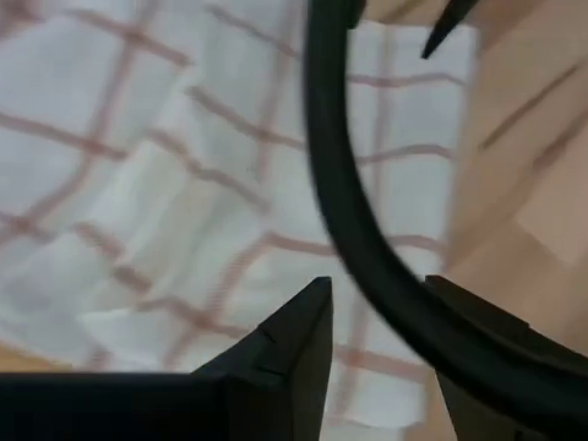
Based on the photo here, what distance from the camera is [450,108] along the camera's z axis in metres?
0.249

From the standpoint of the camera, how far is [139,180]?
0.205 metres

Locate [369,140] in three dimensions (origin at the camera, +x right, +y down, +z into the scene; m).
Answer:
(0.045, -0.047, 0.231)

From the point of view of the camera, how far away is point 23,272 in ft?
0.621

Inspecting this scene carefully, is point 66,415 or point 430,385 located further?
point 430,385

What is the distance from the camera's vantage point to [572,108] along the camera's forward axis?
27.8 cm

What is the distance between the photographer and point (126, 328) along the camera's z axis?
18.7 cm

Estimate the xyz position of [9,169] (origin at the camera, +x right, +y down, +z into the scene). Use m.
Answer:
(-0.137, -0.024, 0.203)

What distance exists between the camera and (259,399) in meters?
0.044

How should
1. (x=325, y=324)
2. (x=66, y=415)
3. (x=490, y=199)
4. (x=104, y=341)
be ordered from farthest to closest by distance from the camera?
(x=490, y=199), (x=104, y=341), (x=325, y=324), (x=66, y=415)

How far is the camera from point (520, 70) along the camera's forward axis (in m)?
0.277

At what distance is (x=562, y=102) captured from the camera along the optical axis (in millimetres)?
278

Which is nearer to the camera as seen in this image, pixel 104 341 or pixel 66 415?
pixel 66 415

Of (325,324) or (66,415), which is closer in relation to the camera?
(66,415)

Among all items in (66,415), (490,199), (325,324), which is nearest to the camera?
(66,415)

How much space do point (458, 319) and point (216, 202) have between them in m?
0.157

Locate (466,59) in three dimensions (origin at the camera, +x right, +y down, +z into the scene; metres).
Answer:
(0.117, -0.110, 0.260)

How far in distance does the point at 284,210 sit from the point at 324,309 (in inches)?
5.44

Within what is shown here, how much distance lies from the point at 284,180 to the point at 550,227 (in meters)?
0.171

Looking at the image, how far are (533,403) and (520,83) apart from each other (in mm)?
287

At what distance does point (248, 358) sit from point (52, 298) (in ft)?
0.529

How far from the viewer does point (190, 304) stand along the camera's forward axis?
19.5cm

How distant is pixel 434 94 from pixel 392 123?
0.039 metres
